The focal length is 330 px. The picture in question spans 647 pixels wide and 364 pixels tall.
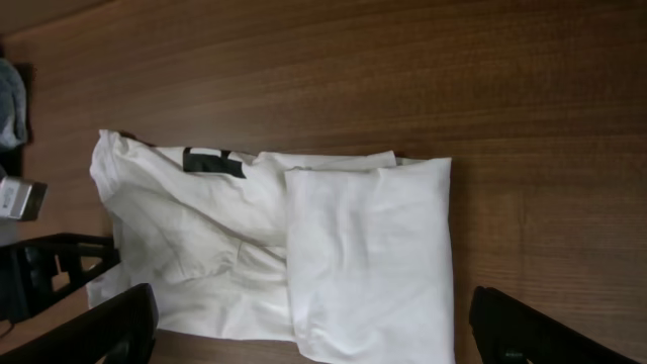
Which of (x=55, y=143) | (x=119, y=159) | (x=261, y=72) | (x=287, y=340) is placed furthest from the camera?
(x=55, y=143)

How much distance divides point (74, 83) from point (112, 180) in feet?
0.562

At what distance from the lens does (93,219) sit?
0.431m

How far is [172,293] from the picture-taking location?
370mm

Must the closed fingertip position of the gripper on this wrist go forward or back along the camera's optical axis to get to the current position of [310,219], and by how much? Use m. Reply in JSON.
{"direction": "forward", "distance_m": 0.196}

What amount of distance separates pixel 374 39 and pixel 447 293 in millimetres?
244

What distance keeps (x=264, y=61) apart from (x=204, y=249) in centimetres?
21.6

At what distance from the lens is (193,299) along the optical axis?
36.0cm

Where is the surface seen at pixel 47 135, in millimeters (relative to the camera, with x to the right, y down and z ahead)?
(-394, -65, 468)

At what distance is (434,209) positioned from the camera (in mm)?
264

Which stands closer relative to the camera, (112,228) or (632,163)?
(632,163)

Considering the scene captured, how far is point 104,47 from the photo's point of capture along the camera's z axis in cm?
44.1

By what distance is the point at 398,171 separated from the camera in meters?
0.273

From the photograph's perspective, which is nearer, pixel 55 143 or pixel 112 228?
pixel 112 228

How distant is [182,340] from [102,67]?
37.0 centimetres

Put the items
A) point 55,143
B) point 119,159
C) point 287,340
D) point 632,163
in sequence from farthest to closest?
point 55,143, point 119,159, point 287,340, point 632,163

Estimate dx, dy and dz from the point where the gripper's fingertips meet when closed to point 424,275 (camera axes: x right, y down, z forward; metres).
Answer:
(0.085, 0.042, 0.172)

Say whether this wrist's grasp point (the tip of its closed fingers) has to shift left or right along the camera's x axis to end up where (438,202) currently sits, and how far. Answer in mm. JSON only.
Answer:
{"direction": "right", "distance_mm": 95}

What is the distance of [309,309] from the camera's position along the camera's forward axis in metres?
0.296

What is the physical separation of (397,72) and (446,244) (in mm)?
166

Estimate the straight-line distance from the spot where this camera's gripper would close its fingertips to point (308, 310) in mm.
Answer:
218

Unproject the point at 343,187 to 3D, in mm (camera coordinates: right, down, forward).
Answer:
(20, 6, 284)

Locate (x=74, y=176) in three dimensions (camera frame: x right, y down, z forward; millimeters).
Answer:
(-338, -6, 446)

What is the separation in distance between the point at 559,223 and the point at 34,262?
0.446 m

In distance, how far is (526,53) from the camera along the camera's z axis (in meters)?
0.282

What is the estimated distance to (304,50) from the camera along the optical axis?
347mm

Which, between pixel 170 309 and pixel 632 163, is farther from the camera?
pixel 170 309
